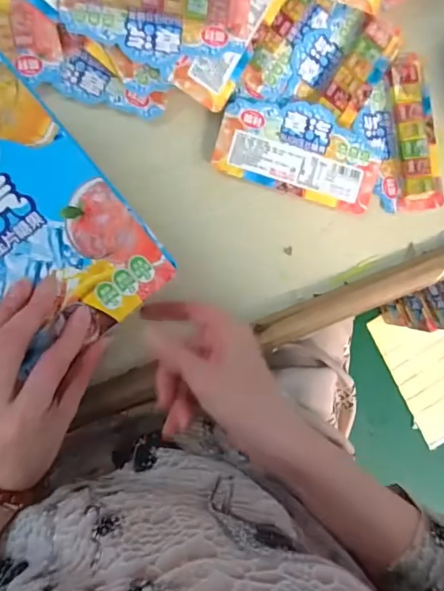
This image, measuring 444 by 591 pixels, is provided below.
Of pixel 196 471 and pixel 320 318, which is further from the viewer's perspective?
pixel 320 318

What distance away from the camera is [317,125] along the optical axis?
0.416 meters

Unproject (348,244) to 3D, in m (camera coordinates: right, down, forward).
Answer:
(0.116, -0.047, 0.432)

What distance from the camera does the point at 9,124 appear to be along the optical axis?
304mm

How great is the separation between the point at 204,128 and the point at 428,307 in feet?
2.182

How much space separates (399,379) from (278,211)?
81.6cm

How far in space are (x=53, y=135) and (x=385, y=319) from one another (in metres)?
0.919

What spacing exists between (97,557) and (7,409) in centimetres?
9.6

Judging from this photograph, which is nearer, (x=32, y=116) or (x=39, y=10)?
(x=32, y=116)

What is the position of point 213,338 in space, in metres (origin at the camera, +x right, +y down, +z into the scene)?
(-0.006, 0.030, 0.334)

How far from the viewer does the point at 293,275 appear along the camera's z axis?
17.05 inches

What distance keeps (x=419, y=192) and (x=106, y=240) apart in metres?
0.292

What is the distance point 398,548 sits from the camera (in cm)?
29.9

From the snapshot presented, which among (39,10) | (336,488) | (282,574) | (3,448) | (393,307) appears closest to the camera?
(282,574)

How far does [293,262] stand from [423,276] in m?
0.120

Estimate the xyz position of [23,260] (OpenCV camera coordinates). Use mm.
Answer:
(-128, -23, 311)

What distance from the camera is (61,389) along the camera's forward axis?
31.6 centimetres

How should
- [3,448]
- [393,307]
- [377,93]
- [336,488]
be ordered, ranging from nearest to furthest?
[3,448] → [336,488] → [377,93] → [393,307]

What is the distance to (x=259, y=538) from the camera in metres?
0.246

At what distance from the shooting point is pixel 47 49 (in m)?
0.381

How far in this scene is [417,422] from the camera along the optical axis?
1112 millimetres

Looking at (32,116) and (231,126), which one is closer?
(32,116)

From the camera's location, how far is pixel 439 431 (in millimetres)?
1119
